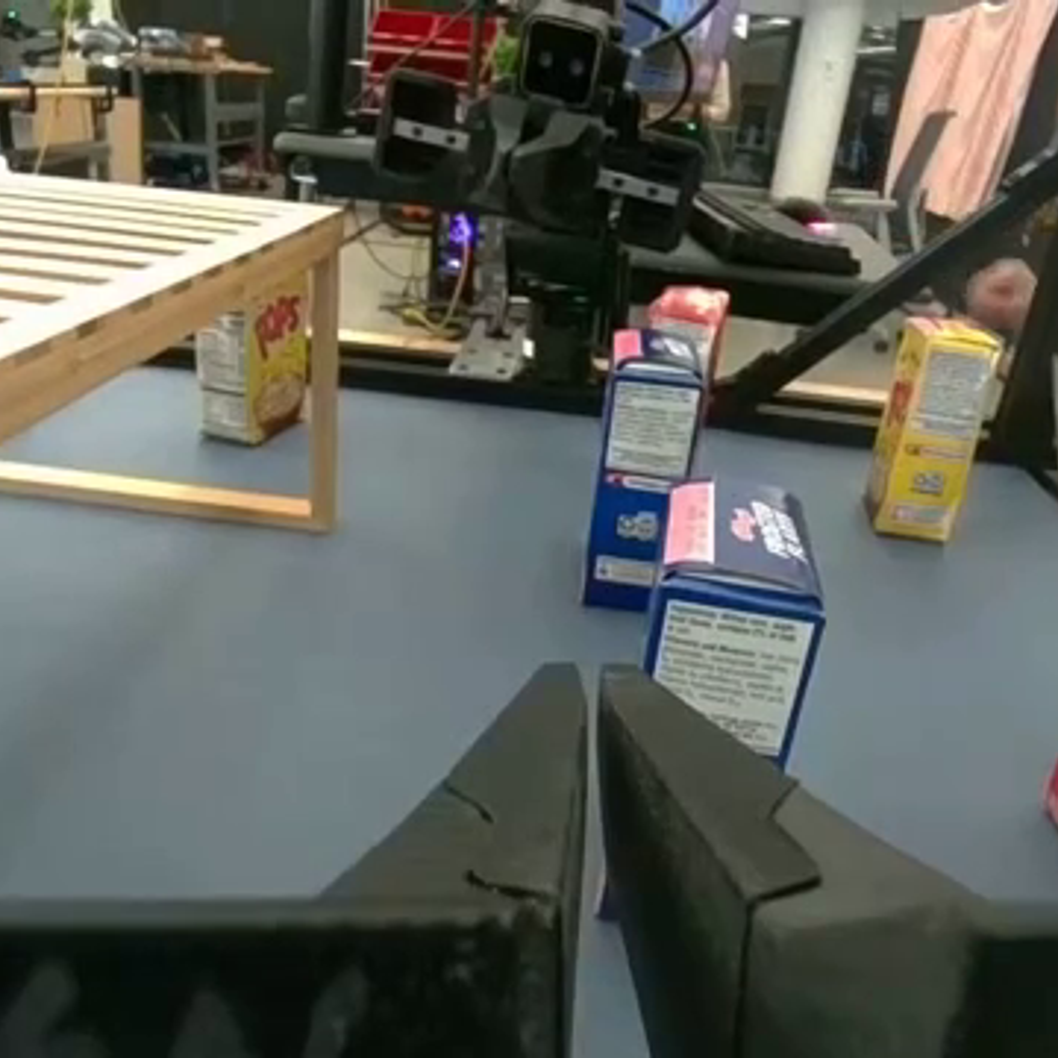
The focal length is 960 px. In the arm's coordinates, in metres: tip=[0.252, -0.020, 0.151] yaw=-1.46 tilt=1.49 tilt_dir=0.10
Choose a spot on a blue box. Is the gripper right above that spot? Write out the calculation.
Blue box: at (656, 380)
Where the gripper would land: below the image
Error right in the image ≈ 0.061 m
Error up in the image ≈ 0.317 m
Image right, in the arm's axes = (cos(yaw), sin(yaw)) = (cos(-1.46), sin(-1.46)) = (0.111, -0.994)
Image up, in the arm's axes = (-sin(yaw), cos(yaw)) = (0.994, 0.111)
Move = error right × image right + error up × image up = 0.061 × (0.111, -0.994) + 0.317 × (0.994, 0.111) = (0.322, -0.025) m
Target = tip + move = (0.252, -0.020) + (0.322, -0.025) = (0.574, -0.045) m
Distance to move = √(0.322² + (-0.025)²) = 0.323 m
Lined up (within 0.02 m)? 0.323 ≥ 0.02, so no
